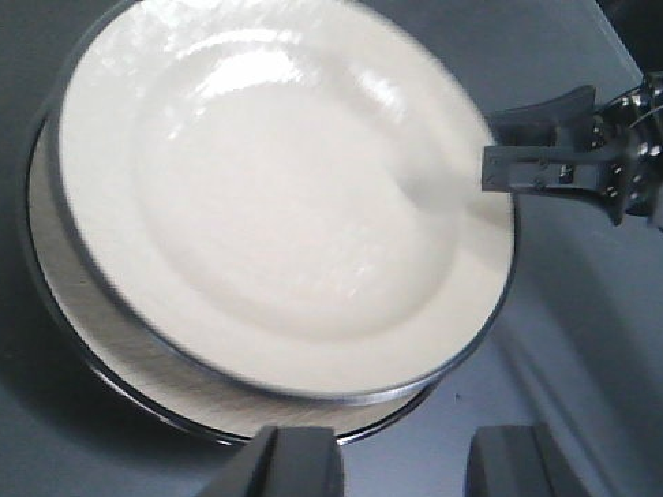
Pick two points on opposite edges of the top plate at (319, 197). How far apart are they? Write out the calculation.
Real size ≈ 21.9 cm
Edge pixels: (64, 197), (509, 197)
Apparent size = 509 − 64 = 445 px
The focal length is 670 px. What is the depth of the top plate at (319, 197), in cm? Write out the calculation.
Distance from the camera = focal length × real size / apparent size = 670 × 21.9 / 445 = 33.0 cm
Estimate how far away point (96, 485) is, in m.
0.30
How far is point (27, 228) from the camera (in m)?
0.27
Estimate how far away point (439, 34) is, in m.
0.55
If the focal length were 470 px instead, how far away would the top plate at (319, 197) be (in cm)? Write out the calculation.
Distance from the camera = focal length × real size / apparent size = 470 × 21.9 / 445 = 23.1 cm
